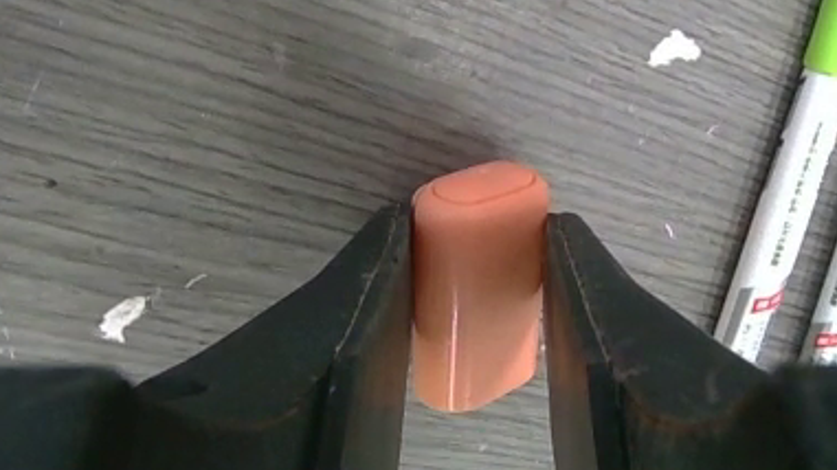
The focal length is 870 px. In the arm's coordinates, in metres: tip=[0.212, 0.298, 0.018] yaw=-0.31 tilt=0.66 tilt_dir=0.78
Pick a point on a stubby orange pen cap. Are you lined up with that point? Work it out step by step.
Stubby orange pen cap: pixel (482, 216)
Spot straight below the gripper: (478, 229)
Error right in the image: about -0.005 m
Error up in the image: about 0.009 m
Image right, in the arm's axes = (cos(yaw), sin(yaw)) = (cos(-0.31), sin(-0.31)) = (0.952, -0.305)
Image up, in the arm's axes = (-sin(yaw), cos(yaw)) = (0.305, 0.952)
Move = error right * image right + error up * image up = -0.005 * (0.952, -0.305) + 0.009 * (0.305, 0.952) = (-0.002, 0.010) m
Target = tip + move = (0.212, 0.298) + (-0.002, 0.010) = (0.210, 0.308) m
Distance to move = sqrt((-0.002)^2 + 0.010^2) = 0.010 m
Lined up (within 0.02 m)? 0.010 < 0.02, so yes
